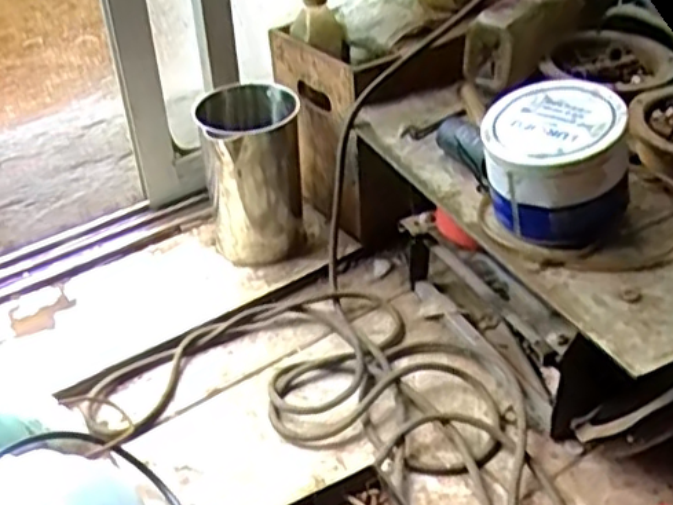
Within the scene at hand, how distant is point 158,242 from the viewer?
3.623 ft

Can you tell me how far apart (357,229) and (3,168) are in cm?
53.9

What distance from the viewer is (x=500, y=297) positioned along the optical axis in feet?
2.805

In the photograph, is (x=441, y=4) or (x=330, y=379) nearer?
(x=330, y=379)

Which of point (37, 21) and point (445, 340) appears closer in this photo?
point (445, 340)

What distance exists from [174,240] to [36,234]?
20.1 centimetres

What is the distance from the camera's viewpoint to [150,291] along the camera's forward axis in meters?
1.037

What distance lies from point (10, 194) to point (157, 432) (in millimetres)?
493

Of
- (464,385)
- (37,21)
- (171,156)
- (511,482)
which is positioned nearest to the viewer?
(511,482)

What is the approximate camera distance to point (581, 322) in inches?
26.44

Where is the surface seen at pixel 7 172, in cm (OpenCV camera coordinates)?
(-48.9, -11.9, 117.1)

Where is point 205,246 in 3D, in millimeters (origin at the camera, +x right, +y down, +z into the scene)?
(-183, -8, 1112)

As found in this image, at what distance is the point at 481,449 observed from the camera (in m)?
0.840

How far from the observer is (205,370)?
0.927 metres

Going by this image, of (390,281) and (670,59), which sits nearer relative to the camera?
(670,59)

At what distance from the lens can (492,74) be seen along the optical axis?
0.959 m

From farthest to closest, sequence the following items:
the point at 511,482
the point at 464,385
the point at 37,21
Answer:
the point at 37,21, the point at 464,385, the point at 511,482

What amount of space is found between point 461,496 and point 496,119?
368mm

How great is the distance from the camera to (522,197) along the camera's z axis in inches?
28.53

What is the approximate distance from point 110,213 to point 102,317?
19.2 centimetres

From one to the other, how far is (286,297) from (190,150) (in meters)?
0.274

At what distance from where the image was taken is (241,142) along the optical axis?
3.116 feet

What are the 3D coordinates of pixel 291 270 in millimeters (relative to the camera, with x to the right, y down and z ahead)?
(-60, 24, 1050)
